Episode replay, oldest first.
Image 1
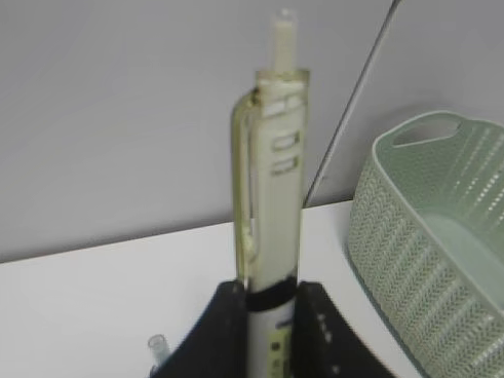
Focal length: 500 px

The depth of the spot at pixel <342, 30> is 281 mm.
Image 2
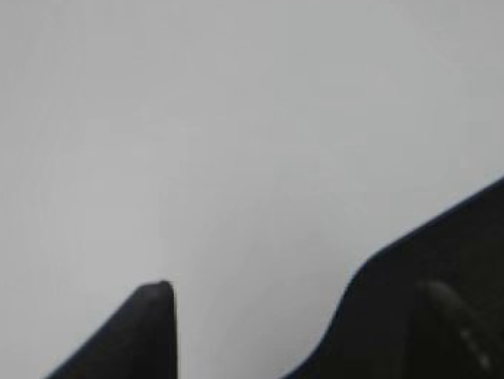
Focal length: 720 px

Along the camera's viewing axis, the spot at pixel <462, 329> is 99 mm out.
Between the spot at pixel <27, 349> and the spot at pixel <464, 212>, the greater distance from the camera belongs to the spot at pixel <464, 212>.
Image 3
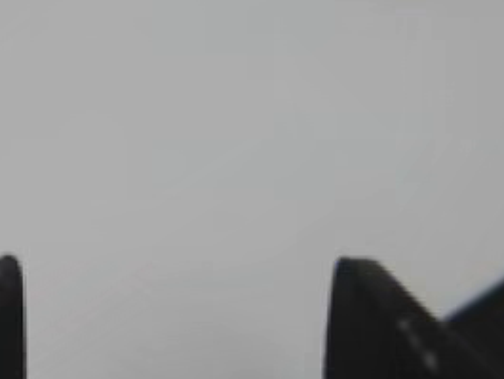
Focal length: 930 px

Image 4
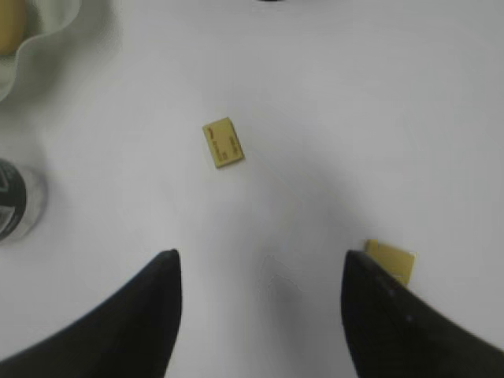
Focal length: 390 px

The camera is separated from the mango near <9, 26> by 275 mm.
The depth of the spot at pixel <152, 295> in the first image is 309 mm.
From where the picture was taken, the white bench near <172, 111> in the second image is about 343 mm away.
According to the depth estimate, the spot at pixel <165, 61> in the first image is 252 mm from the camera.
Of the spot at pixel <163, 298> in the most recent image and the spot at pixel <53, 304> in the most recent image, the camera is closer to the spot at pixel <163, 298> in the most recent image.
